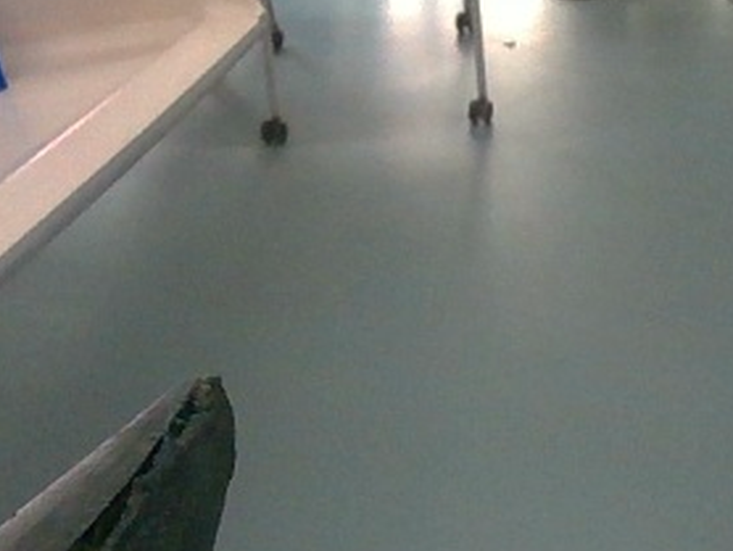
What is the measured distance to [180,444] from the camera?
9.3 centimetres

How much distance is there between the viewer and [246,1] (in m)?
0.435

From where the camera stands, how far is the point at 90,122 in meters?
0.311

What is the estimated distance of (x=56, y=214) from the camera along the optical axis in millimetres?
290

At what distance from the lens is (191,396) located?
0.101 m

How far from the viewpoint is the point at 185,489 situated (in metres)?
0.094

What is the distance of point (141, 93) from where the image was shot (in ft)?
1.071

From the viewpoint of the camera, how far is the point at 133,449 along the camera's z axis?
0.094 meters

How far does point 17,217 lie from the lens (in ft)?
0.910
